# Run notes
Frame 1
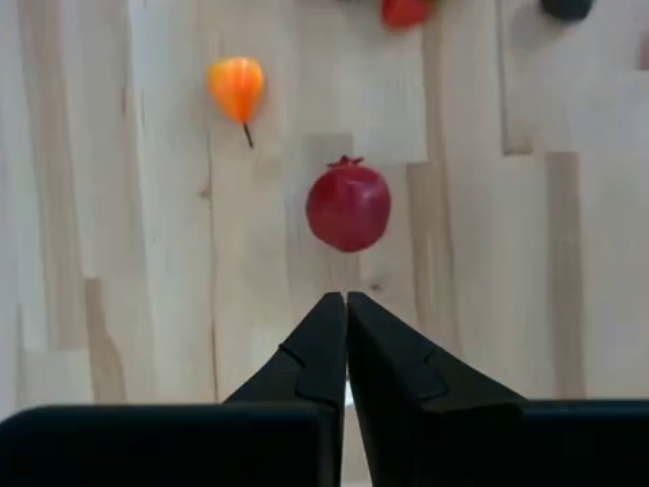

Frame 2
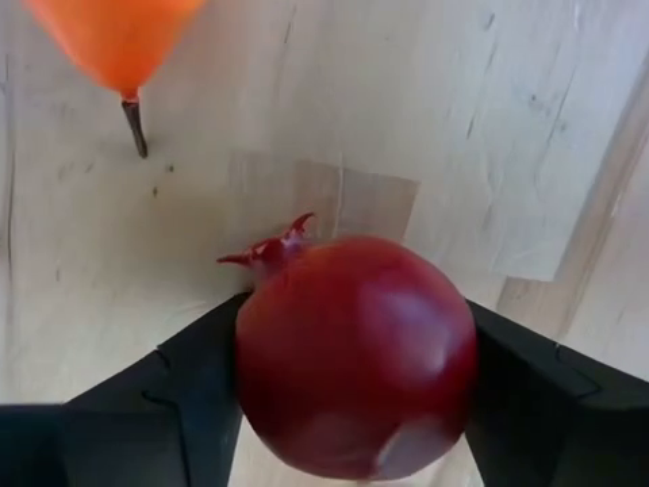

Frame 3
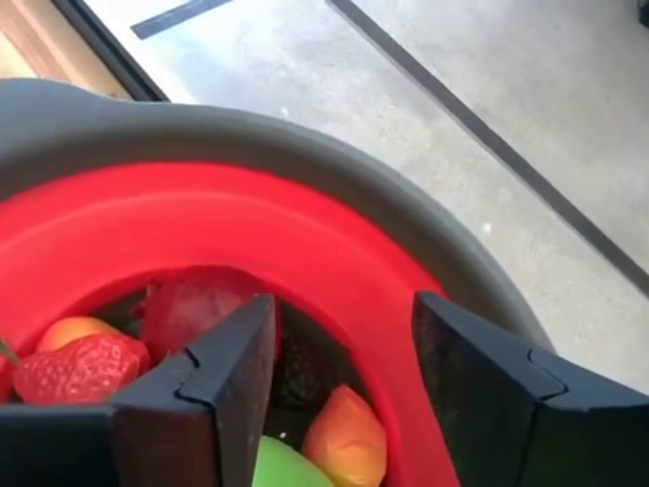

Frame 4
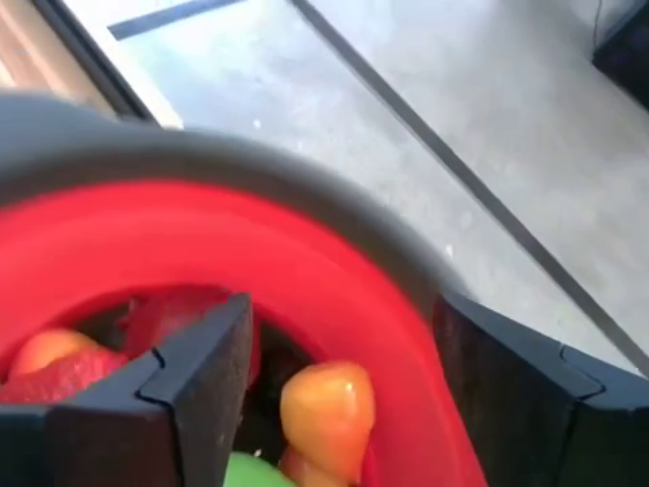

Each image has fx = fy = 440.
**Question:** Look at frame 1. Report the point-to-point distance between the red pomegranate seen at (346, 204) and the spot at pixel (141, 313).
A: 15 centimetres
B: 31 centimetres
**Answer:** A

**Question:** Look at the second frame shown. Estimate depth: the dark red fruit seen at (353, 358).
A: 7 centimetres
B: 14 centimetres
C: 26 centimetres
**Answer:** A

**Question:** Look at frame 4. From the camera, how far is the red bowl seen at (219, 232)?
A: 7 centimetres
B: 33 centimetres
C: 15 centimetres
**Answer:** C

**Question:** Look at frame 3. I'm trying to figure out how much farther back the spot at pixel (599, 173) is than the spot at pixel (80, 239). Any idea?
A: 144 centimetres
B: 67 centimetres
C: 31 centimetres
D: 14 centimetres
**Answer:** A

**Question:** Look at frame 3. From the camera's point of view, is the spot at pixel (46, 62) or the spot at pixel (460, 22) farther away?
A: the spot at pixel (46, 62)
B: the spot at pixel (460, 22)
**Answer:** B

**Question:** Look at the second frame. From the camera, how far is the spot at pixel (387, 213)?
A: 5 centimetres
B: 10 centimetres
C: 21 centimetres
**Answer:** B

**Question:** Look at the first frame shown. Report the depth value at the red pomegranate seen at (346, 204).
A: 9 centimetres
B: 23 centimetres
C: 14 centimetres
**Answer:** B

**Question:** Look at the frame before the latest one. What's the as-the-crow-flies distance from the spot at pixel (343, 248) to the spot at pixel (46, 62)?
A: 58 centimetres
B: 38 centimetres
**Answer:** B

